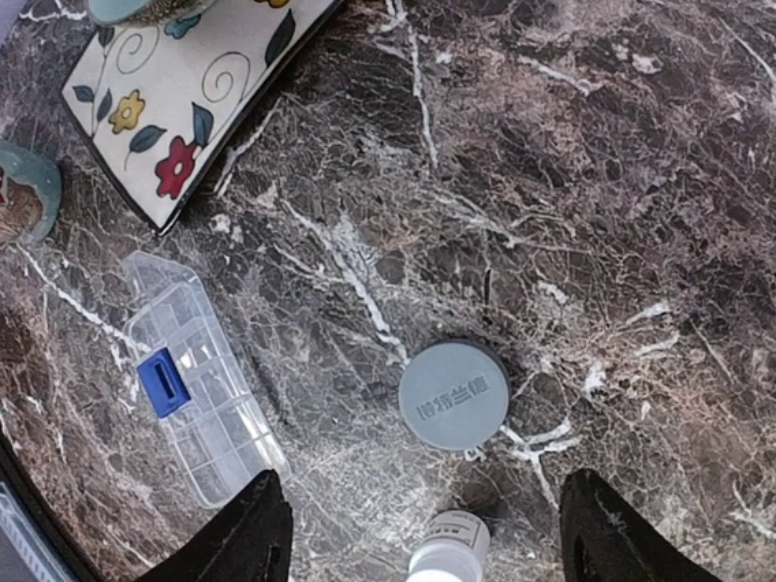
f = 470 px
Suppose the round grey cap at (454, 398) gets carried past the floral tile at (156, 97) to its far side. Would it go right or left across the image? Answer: Left
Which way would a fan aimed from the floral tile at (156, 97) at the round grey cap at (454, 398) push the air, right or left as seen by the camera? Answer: Right
